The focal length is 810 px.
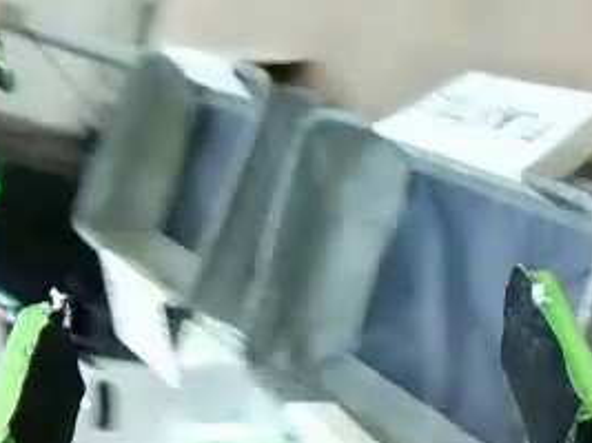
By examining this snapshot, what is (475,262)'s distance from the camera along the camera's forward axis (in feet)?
1.889

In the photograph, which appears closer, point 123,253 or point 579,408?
point 579,408

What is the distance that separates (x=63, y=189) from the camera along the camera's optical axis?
2.246 meters

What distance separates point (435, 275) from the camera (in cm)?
60.2

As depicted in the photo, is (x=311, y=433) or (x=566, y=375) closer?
(x=566, y=375)

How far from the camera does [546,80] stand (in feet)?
1.820

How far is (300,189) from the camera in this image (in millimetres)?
651

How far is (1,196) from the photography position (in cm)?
221.2

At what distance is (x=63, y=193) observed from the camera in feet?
7.366

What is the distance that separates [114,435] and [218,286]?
1.221 ft

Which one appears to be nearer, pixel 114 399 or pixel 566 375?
pixel 566 375

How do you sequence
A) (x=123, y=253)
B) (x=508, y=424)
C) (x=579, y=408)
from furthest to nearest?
1. (x=123, y=253)
2. (x=508, y=424)
3. (x=579, y=408)

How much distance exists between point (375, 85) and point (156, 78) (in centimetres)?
30.5

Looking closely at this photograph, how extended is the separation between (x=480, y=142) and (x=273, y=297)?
0.252 meters

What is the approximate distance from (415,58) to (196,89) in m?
0.318

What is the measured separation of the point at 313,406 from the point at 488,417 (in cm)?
13.0

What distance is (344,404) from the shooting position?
0.629 m

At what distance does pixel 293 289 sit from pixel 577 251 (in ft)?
0.819

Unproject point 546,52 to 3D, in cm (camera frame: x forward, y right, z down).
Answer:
(55.8, 18.3, -11.9)

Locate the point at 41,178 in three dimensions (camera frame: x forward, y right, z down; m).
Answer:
(2.234, -0.728, -0.115)

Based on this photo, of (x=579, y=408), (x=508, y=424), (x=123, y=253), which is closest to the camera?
(x=579, y=408)

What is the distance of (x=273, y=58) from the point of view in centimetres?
81.5

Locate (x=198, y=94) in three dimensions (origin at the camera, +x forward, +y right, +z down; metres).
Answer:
(0.903, -0.110, -0.144)
